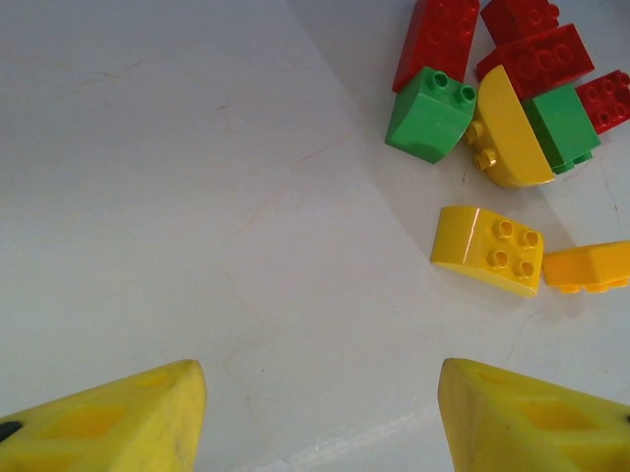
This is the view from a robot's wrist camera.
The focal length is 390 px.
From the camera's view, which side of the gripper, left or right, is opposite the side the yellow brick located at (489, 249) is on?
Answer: Left
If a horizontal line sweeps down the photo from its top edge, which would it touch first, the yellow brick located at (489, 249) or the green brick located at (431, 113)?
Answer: The green brick
